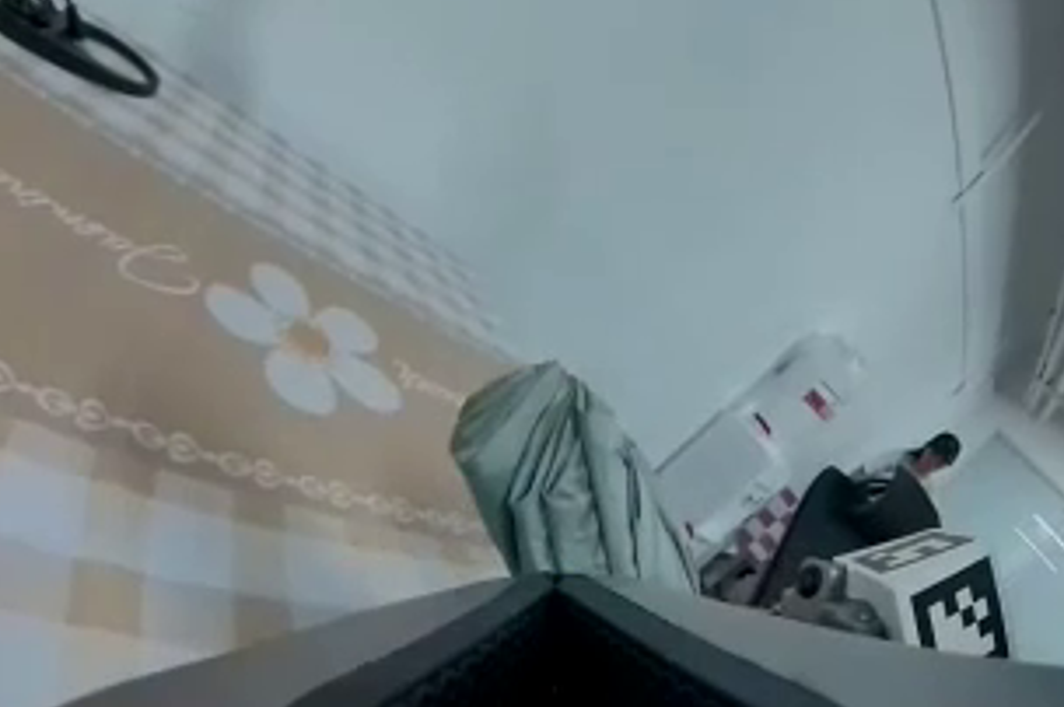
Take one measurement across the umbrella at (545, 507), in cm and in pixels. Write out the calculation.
Actual size ≈ 6.7 cm
Edges: (492, 534), (643, 459)
Apparent size = √((643 - 492)² + (534 - 459)²) = 169 px
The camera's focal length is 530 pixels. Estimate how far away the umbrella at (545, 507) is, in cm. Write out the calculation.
Distance from the camera = focal length · actual size / apparent size = 530 · 6.7 / 169 = 21.0 cm
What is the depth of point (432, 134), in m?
0.916
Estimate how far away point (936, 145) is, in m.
1.548
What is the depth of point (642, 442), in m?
1.798
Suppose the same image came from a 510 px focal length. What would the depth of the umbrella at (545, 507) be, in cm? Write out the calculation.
Distance from the camera = focal length · actual size / apparent size = 510 · 6.7 / 169 = 20.2 cm
